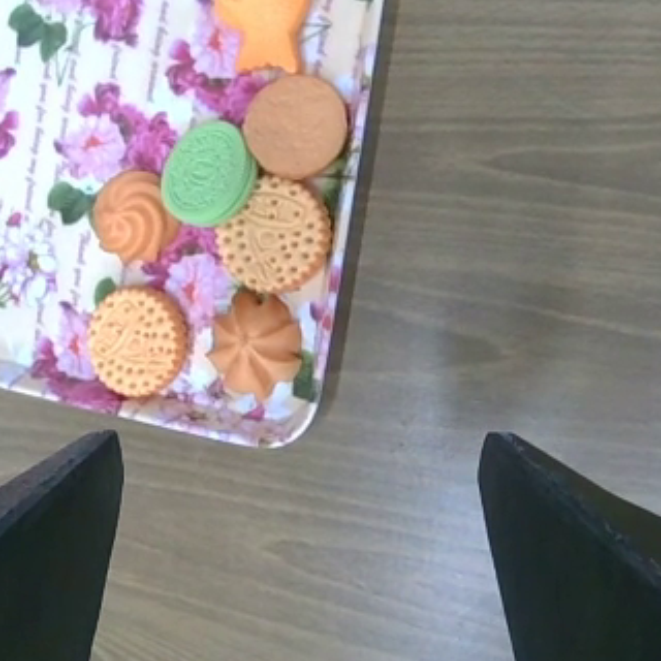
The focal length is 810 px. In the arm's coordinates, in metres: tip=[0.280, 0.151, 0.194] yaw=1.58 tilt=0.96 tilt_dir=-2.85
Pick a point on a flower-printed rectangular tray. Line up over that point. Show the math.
Flower-printed rectangular tray: at (89, 50)
Where the gripper would land: (467, 415)
Gap right in the image ≈ -0.164 m
Gap up in the image ≈ 0.165 m
Image right, in the arm's axes = (cos(yaw), sin(yaw)) = (cos(1.58), sin(1.58)) = (-0.009, 1.000)
Image up, in the arm's axes = (-sin(yaw), cos(yaw)) = (-1.000, -0.009)
Move = gap right × image right + gap up × image up = -0.164 × (-0.009, 1.000) + 0.165 × (-1.000, -0.009) = (-0.164, -0.165) m
Goal = tip + move = (0.280, 0.151) + (-0.164, -0.165) = (0.116, -0.014) m
Length of the move = √((-0.164)² + (-0.165)²) = 0.233 m
Lined up before the move (within 0.02 m)? 0.233 ≥ 0.02, so no
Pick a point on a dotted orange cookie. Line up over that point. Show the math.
Dotted orange cookie: at (277, 240)
Where the gripper would land: (467, 415)
Gap right in the image ≈ -0.071 m
Gap up in the image ≈ 0.071 m
Image right, in the arm's axes = (cos(yaw), sin(yaw)) = (cos(1.58), sin(1.58)) = (-0.009, 1.000)
Image up, in the arm's axes = (-sin(yaw), cos(yaw)) = (-1.000, -0.009)
Move = gap right × image right + gap up × image up = -0.071 × (-0.009, 1.000) + 0.071 × (-1.000, -0.009) = (-0.070, -0.072) m
Goal = tip + move = (0.280, 0.151) + (-0.070, -0.072) = (0.210, 0.079) m
Length of the move = √((-0.070)² + (-0.072)²) = 0.100 m
Lined up before the move (within 0.02 m)? 0.100 ≥ 0.02, so no
